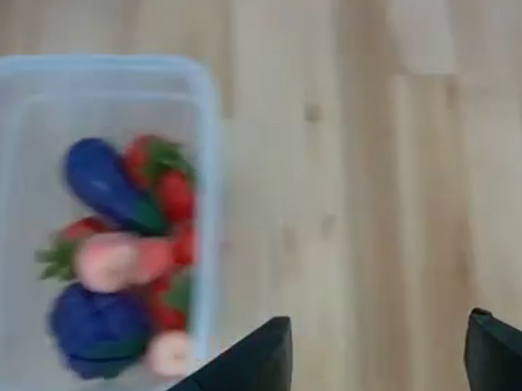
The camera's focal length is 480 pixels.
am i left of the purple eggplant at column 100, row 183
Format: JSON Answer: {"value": false}
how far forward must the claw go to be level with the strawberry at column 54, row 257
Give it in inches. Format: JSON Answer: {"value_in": 6.1}
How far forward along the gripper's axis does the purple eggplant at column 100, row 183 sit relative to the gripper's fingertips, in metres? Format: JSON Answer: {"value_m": 0.172}
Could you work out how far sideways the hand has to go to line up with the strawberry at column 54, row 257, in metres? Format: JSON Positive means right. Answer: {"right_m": -0.168}
